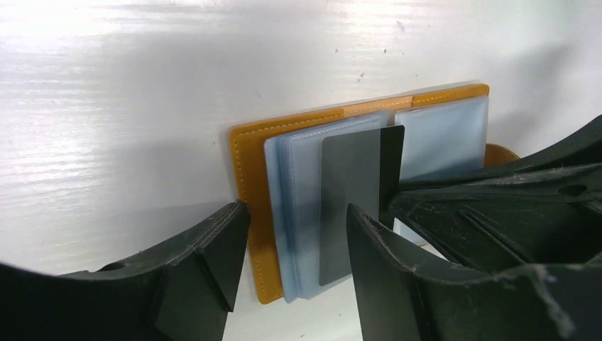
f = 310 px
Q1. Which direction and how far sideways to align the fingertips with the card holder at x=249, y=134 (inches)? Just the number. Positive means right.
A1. -0.8

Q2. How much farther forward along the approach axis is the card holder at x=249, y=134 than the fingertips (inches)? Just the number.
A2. 0.8

